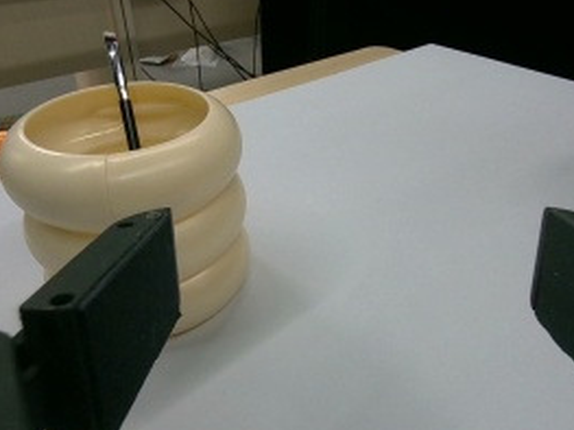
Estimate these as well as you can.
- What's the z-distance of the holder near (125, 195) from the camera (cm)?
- 18.4 centimetres
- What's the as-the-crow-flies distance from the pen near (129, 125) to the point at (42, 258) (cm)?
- 7.1 centimetres
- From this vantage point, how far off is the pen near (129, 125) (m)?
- 0.231 metres
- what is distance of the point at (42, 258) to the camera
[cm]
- 20.8 centimetres
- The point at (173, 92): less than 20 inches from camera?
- Yes
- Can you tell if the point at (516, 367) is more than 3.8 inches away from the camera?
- Yes
